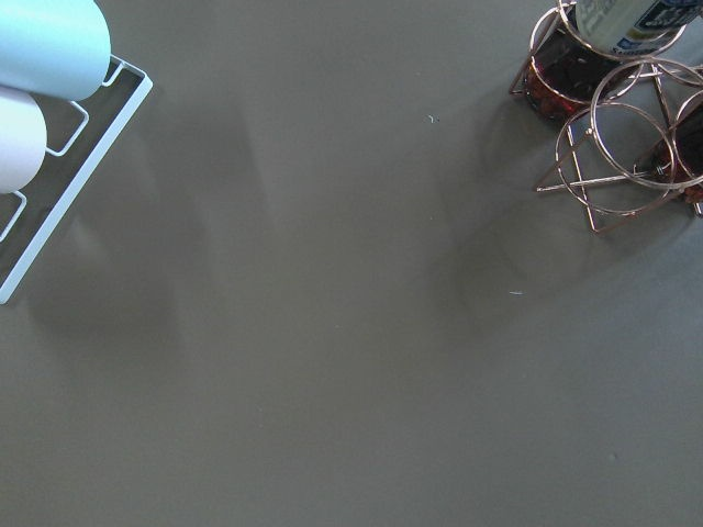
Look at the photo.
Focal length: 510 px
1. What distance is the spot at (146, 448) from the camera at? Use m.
0.387 m
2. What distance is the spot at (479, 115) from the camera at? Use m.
0.436 m
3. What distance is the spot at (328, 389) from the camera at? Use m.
0.394 m
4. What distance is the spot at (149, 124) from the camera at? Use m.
0.439 m
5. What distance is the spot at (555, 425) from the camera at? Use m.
0.386 m
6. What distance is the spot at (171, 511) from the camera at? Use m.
0.378 m
